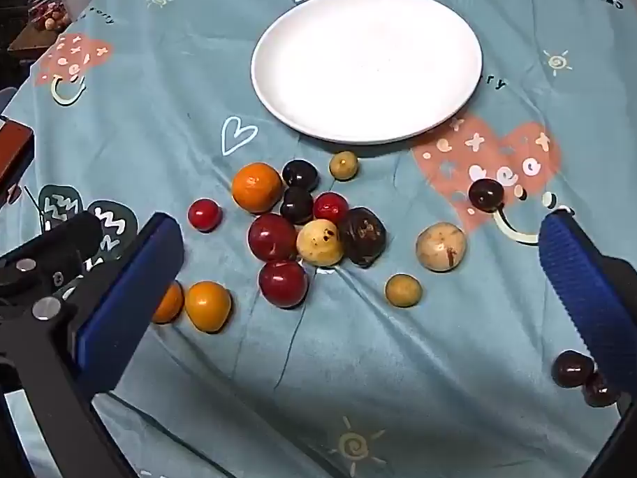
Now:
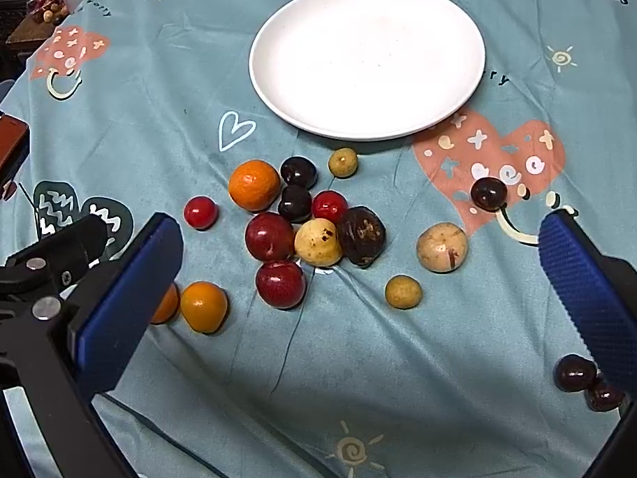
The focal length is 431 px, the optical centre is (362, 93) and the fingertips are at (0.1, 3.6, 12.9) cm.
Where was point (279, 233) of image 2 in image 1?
[281, 234]
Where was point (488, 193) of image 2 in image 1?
[485, 194]
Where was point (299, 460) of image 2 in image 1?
[302, 455]
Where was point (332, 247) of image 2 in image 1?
[333, 246]
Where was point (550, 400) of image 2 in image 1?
[548, 394]
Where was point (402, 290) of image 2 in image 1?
[402, 288]
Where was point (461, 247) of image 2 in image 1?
[459, 245]
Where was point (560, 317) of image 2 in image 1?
[557, 314]
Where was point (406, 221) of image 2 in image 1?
[406, 221]
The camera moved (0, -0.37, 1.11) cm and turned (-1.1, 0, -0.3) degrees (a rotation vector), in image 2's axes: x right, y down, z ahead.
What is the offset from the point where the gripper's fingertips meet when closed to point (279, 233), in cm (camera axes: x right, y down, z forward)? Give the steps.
In image 1: (281, 234)
Lens distortion: small
Corrected for the turn = (281, 234) rotated by (1.1, 0, 0.3) degrees = (281, 224)
Parallax in y = 224 - 233 = -9 px, too small to triangulate
Depth by eye ≈ 32.4 cm
Right of the camera ≈ -6.6 cm
Down from the camera ≈ 11.1 cm
Offset = (right, down, depth) - fingertips = (-6.6, 11.1, 32.4) - (0.1, 3.6, 12.9) = (-6.7, 7.5, 19.5) cm
Between the fingers? no
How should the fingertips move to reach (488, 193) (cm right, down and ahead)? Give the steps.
In image 1: (485, 194)
Lens distortion: small
Corrected for the turn = (485, 194) rotated by (1.1, 0, 0.3) degrees = (484, 186)
Parallax in y = 186 - 193 = -7 px, too small to triangulate
Depth by eye ≈ 35.0 cm
Right of the camera ≈ 10.8 cm
Down from the camera ≈ 8.5 cm
Offset = (right, down, depth) - fingertips = (10.8, 8.5, 35.0) - (0.1, 3.6, 12.9) = (10.7, 4.9, 22.1) cm
Between the fingers? no
